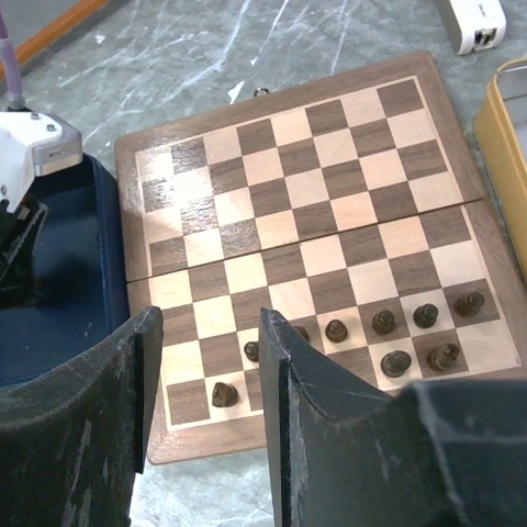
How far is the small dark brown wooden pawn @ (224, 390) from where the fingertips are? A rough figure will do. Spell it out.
twenty-one centimetres

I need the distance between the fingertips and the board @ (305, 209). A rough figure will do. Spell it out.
twenty-five centimetres

